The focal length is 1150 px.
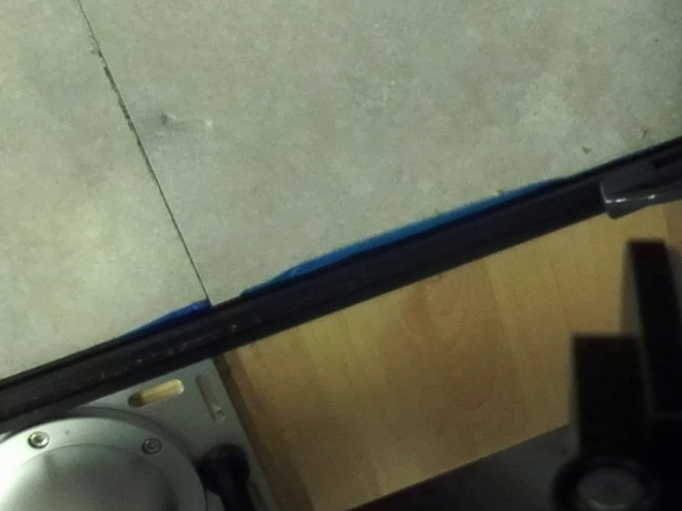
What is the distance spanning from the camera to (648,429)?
11.1 centimetres

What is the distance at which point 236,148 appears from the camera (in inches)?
22.83

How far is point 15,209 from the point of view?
57.8 cm

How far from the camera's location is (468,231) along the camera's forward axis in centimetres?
60.6

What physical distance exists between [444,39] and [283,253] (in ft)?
0.454

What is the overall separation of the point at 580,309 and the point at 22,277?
0.298 meters

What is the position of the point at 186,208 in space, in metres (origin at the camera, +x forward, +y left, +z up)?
(0.589, 0.075, 0.023)

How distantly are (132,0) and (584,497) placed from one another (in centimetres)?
47.5

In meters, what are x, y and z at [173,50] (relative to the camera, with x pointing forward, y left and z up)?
(0.556, 0.077, 0.096)

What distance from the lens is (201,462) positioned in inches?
25.41

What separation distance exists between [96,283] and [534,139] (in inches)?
9.24

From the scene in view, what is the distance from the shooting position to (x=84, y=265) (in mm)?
595

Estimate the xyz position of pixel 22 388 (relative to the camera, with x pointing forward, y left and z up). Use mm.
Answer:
(614, 159, -67)

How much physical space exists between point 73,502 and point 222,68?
0.710ft

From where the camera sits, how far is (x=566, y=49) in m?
0.582

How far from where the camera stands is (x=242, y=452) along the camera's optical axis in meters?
0.648

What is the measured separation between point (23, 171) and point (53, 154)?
0.016 metres

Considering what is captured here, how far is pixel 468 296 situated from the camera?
0.635 metres
